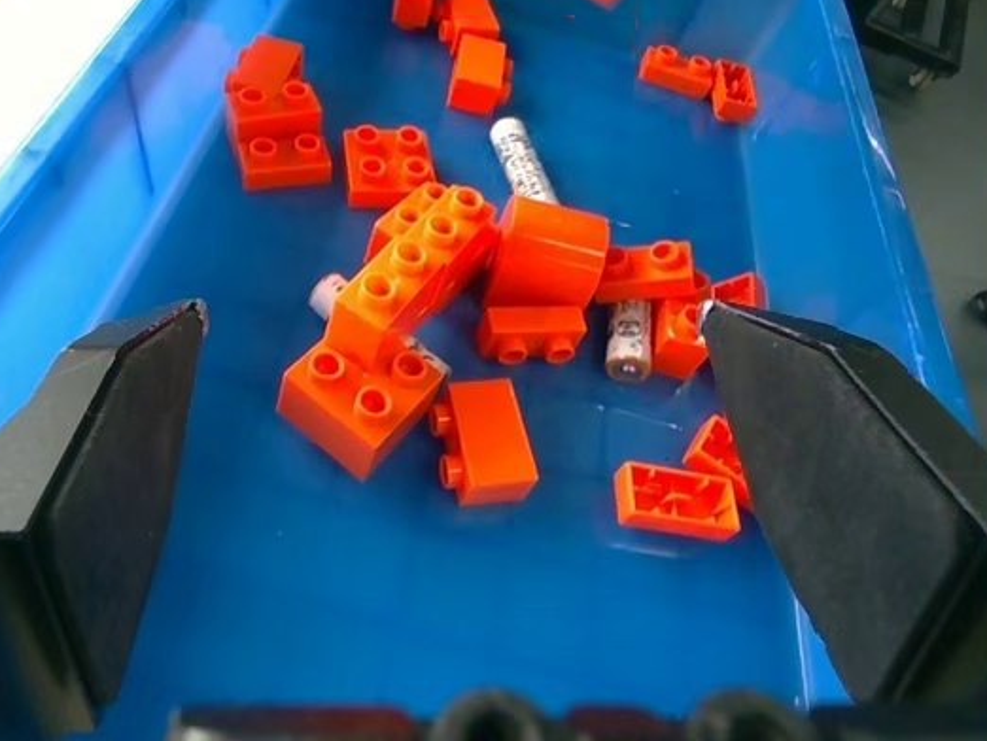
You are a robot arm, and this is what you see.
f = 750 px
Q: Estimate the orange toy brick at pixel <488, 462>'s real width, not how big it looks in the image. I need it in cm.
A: 2.1 cm.
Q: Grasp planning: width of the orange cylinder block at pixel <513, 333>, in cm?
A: 1.4 cm.
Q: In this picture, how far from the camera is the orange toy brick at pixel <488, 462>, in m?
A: 0.187 m.
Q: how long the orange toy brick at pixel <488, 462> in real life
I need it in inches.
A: 1.2 in.
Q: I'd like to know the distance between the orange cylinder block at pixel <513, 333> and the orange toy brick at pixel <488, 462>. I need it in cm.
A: 4.2 cm.
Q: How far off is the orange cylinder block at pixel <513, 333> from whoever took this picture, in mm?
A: 213 mm.
